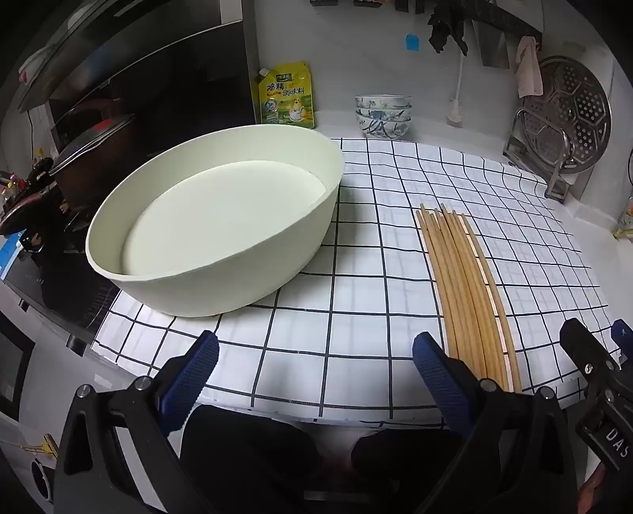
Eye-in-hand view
The estimated depth of the spot at pixel [289, 329] from the camera is 18.7 centimeters.
The distance separating the spot at pixel [289, 329] and the spot at pixel [241, 196] is roughly 17.7 centimeters.
In this image, the depth of the spot at pixel [135, 306] is roughly 19.7 centimeters.
The direct distance between the spot at pixel [312, 116] and the spot at pixel [135, 306] works out to 52.5 centimeters.
From the look of it, the spot at pixel [241, 196] is 27.7 centimeters from the camera.
The real-world distance between the spot at pixel [407, 136] and the spot at pixel [290, 198] is approximately 40.1 centimeters.
